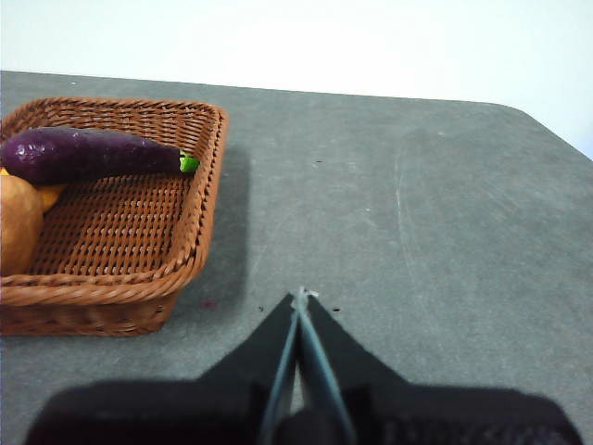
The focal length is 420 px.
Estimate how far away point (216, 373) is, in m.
0.080
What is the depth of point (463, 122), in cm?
65.5
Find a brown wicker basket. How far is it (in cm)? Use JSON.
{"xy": [124, 241], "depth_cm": 31.8}
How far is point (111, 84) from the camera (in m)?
0.651
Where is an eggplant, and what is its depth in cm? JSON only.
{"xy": [44, 155], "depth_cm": 28.2}
